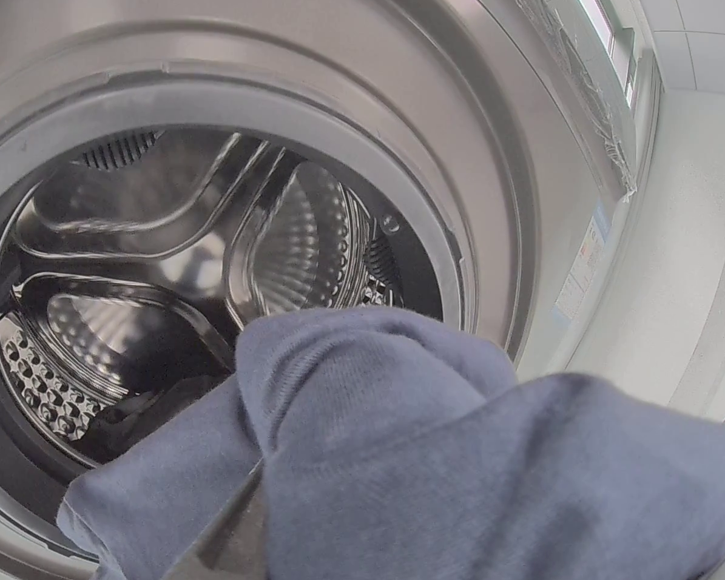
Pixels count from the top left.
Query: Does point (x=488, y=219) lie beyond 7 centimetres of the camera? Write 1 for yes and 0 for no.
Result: 1
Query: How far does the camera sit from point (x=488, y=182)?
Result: 17.2 centimetres
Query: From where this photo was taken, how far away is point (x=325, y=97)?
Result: 11.0 centimetres
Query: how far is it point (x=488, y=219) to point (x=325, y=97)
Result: 11.8 centimetres
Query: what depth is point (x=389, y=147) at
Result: 13.0 centimetres
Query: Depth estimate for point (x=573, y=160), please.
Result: 20.1 centimetres
